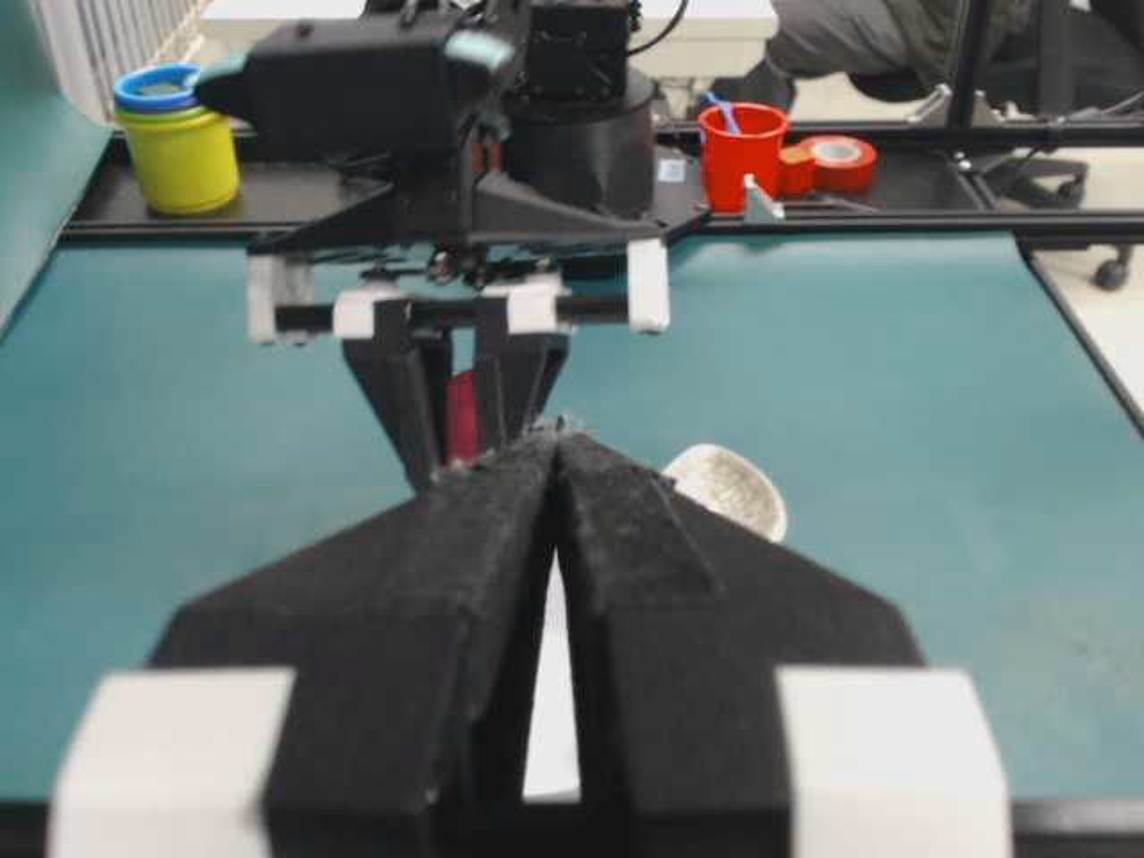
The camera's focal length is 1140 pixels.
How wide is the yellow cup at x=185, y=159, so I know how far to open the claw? 7.0 cm
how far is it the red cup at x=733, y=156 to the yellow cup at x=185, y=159 37.6 cm
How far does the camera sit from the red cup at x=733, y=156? 78.6 cm
